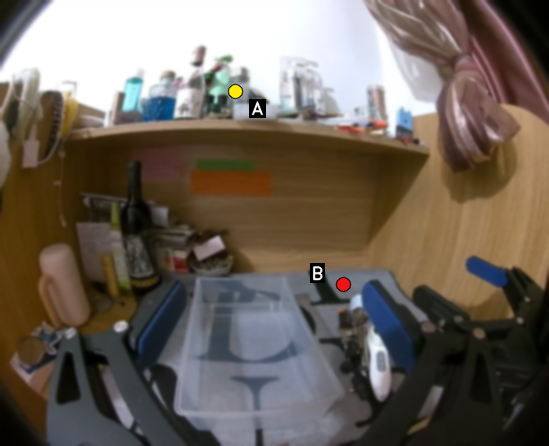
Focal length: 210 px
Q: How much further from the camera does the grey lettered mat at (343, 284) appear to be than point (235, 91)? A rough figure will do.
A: 12 cm.
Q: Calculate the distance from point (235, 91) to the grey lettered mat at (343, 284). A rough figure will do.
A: 52 cm.
